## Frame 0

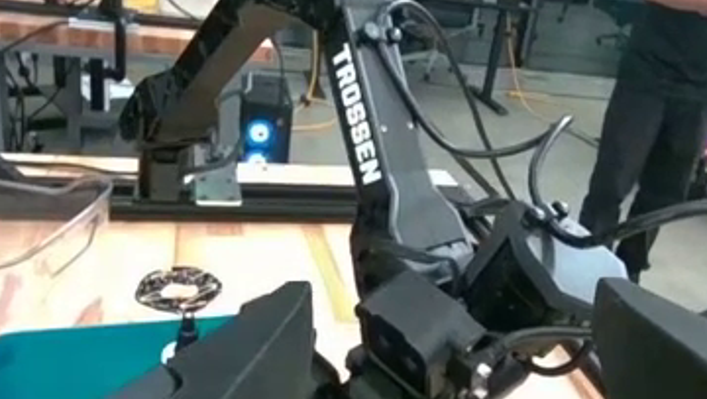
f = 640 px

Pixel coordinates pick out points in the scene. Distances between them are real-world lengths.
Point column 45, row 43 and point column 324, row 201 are 1.14 m apart.
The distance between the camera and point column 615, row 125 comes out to 2.02 m.
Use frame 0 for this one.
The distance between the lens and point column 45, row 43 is 1.61 m.
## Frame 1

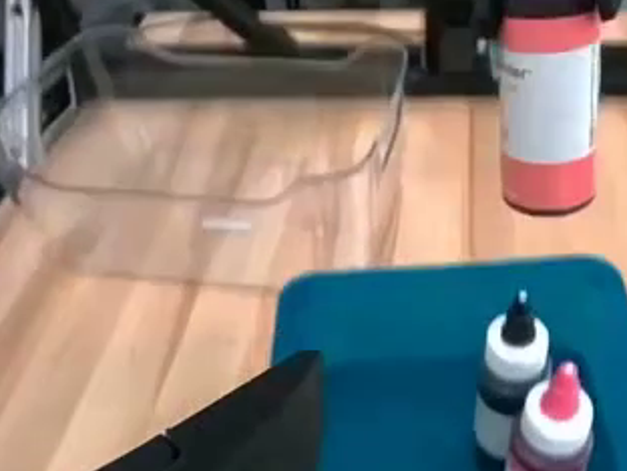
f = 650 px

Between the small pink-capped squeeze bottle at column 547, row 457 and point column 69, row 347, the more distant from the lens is point column 69, row 347.
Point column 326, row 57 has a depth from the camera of 0.63 m.
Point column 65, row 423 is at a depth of 0.40 m.
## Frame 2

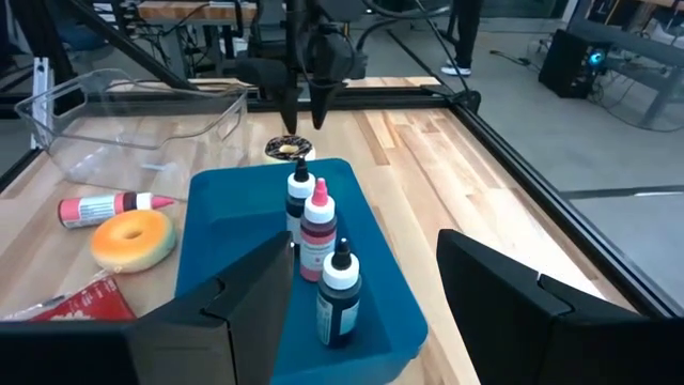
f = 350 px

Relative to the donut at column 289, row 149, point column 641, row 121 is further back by 2.24 m.
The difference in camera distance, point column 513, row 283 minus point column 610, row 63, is -2.92 m.
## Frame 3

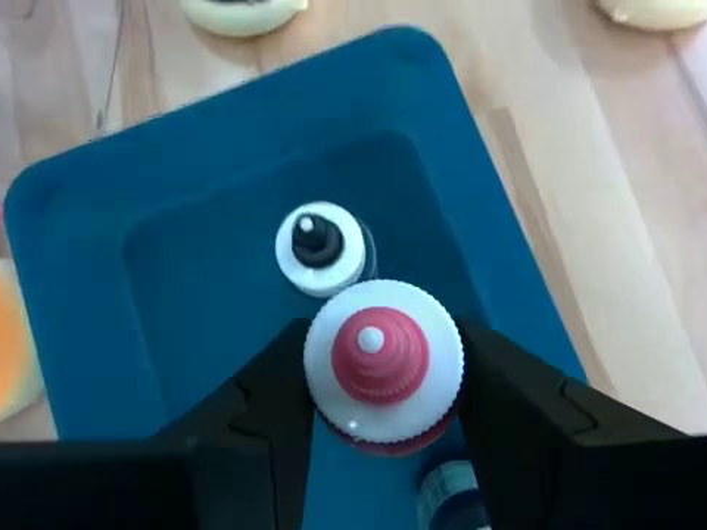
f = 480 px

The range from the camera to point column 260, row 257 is 0.24 m.
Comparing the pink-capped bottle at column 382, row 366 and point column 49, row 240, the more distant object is point column 49, row 240.
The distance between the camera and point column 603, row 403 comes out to 0.07 m.
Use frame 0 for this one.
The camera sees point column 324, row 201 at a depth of 0.80 m.
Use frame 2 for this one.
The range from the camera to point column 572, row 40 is 3.04 m.
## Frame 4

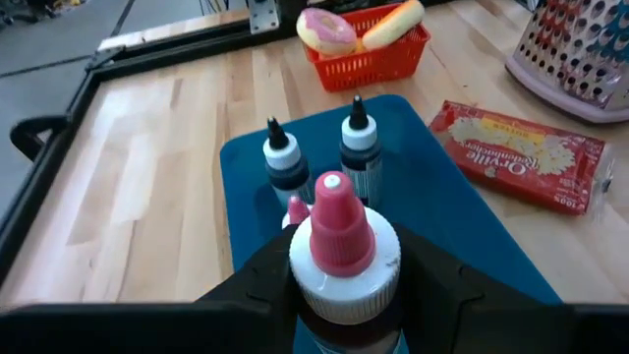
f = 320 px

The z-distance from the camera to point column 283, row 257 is 0.08 m.
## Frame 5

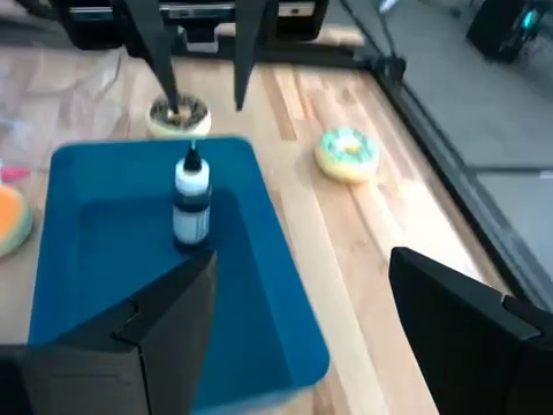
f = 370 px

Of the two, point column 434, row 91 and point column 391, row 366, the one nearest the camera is point column 391, row 366.
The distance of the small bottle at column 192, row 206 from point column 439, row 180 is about 0.36 m.
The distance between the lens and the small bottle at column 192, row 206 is 0.31 m.
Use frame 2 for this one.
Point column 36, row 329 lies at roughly 0.03 m from the camera.
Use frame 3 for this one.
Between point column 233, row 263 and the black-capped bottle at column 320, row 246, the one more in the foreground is the black-capped bottle at column 320, row 246.
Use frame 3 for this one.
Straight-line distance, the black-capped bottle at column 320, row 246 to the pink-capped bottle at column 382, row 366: 0.06 m.
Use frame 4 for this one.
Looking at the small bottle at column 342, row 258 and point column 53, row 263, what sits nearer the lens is the small bottle at column 342, row 258.
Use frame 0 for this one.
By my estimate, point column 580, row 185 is 3.46 m from the camera.
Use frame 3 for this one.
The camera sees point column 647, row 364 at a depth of 0.22 m.
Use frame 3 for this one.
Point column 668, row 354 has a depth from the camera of 0.22 m.
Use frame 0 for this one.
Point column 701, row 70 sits 1.82 m from the camera.
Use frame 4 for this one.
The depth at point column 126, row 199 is 0.37 m.
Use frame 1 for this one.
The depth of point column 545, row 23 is 0.17 m.
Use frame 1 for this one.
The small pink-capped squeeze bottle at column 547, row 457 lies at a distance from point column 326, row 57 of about 0.47 m.
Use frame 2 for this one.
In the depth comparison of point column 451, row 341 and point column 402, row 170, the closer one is point column 451, row 341.
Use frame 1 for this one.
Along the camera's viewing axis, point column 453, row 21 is 0.57 m out.
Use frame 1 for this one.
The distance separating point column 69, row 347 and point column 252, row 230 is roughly 0.14 m.
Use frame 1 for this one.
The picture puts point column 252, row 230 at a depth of 0.42 m.
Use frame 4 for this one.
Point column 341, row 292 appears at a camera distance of 0.07 m.
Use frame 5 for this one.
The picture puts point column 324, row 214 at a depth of 0.43 m.
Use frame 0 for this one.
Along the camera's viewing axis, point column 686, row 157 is 1.98 m out.
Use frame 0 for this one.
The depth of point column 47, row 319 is 0.55 m.
